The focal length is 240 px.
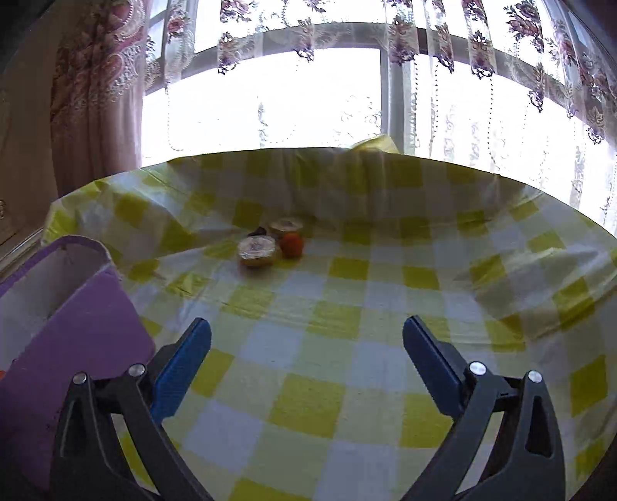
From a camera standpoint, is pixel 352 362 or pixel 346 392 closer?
pixel 346 392

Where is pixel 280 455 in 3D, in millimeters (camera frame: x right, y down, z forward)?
(-21, 156, 135)

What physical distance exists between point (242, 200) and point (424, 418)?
48.7 centimetres

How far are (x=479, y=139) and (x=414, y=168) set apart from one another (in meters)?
0.19

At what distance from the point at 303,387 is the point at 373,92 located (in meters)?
0.61

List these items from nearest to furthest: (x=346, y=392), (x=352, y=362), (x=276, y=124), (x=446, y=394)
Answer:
(x=446, y=394) → (x=346, y=392) → (x=352, y=362) → (x=276, y=124)

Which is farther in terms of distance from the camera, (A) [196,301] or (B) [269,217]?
(B) [269,217]

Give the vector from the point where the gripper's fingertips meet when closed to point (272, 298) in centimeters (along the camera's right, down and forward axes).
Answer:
(-4.8, 2.2, 17.8)

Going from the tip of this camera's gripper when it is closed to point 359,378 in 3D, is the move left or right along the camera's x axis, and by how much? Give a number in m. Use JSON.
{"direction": "right", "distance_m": 0.048}

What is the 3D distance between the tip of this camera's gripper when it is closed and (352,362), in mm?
120

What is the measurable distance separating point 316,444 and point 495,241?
1.282 ft

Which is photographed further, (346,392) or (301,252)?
(301,252)

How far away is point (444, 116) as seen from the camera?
1.237ft

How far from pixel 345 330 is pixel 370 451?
141 millimetres

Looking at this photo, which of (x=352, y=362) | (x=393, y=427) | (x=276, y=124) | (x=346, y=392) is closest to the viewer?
(x=393, y=427)

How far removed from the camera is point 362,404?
0.17 metres

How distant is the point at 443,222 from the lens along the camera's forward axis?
15.44 inches

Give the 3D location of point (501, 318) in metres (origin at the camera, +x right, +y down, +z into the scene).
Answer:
(0.261, 0.087, 0.234)

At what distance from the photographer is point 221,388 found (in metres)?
0.19

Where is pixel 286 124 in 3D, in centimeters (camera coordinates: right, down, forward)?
(-4.6, -28.4, 46.6)

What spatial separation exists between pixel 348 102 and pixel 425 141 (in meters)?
0.21

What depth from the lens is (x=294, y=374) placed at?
0.680ft

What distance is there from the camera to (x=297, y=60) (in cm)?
39.2

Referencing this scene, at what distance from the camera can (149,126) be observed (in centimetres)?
51.5

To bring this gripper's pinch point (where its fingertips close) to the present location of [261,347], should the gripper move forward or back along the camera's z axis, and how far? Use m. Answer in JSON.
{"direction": "forward", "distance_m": 0.107}

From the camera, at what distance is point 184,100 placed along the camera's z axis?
1.576 feet

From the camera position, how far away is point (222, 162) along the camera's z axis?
46.7cm
